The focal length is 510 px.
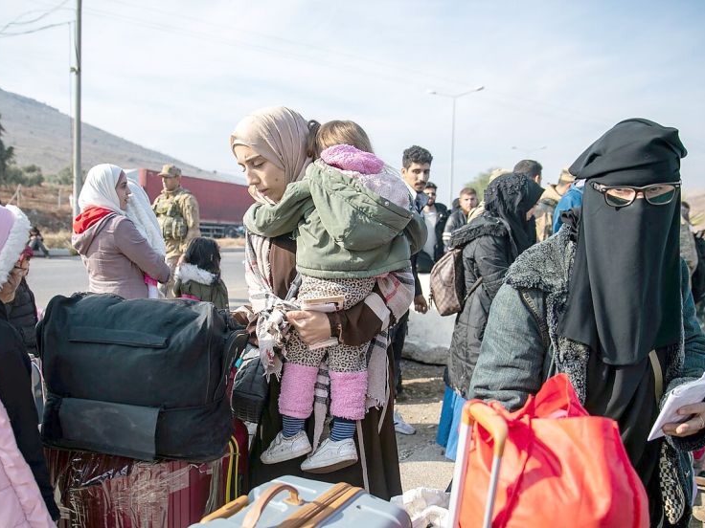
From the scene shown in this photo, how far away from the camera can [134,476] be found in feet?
5.39

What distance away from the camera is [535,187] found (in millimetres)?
3721

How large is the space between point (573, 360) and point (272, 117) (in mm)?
1382

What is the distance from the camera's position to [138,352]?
1.57 m

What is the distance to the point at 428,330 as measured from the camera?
6.37m

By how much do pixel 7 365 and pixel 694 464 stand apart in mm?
4499

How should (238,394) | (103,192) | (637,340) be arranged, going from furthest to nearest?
(103,192) → (238,394) → (637,340)

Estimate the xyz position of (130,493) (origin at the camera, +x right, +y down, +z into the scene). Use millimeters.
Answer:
(-742, 767, 1651)

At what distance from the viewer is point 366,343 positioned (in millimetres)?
2024

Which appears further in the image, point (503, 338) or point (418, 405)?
point (418, 405)

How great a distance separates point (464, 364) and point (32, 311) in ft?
9.47

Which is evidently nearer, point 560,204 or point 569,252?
point 569,252

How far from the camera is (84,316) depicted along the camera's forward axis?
5.44ft

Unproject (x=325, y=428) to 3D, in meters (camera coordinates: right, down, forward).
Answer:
(-0.11, 0.65, 2.00)

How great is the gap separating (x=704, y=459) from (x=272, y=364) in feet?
11.8

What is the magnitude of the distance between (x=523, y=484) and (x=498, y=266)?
2.46 meters

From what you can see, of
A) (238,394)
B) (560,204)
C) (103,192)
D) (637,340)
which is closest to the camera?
(637,340)

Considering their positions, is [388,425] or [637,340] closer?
[637,340]

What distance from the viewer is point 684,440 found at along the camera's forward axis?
5.55ft

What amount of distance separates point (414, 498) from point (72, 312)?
1323 mm

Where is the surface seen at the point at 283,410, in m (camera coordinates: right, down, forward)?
(-0.27, 0.57, 1.94)

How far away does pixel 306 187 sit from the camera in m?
1.89

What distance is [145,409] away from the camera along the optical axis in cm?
155
